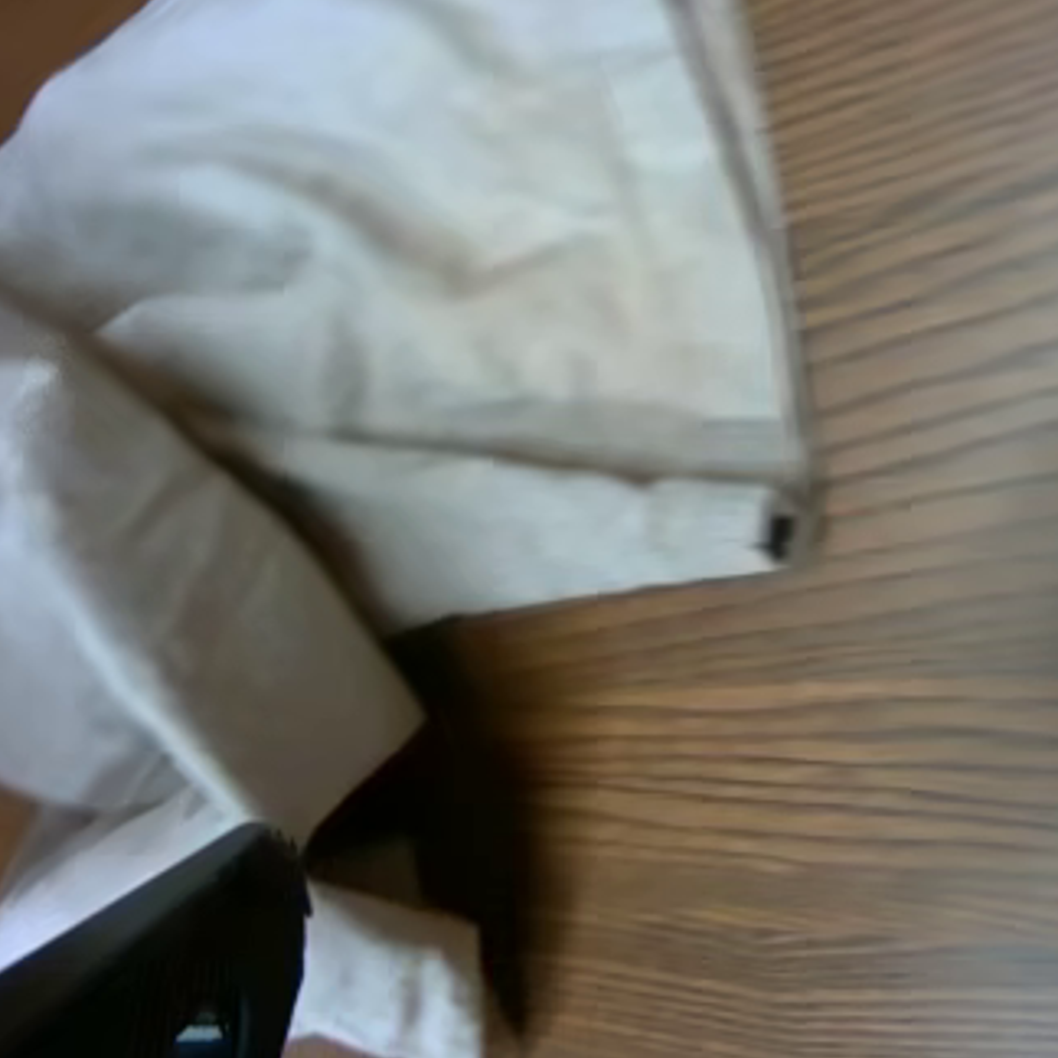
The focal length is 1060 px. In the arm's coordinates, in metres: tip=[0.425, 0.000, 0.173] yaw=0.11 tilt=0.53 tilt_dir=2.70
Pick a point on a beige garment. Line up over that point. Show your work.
Beige garment: pixel (380, 194)
Where the gripper would land: (1034, 536)
Offset right in the image ~ -0.192 m
Offset up in the image ~ 0.089 m
Image right, in the arm's axes = (cos(yaw), sin(yaw)) = (cos(0.11), sin(0.11)) = (0.994, 0.110)
Image up, in the arm's axes = (-sin(yaw), cos(yaw)) = (-0.110, 0.994)
Move = offset right * image right + offset up * image up = -0.192 * (0.994, 0.110) + 0.089 * (-0.110, 0.994) = (-0.201, 0.067) m
Target = tip + move = (0.425, 0.000) + (-0.201, 0.067) = (0.224, 0.067) m
Length of the move = sqrt((-0.201)**2 + 0.067**2) = 0.212 m
Already lined up (within 0.02 m)? 0.212 >= 0.02, so no
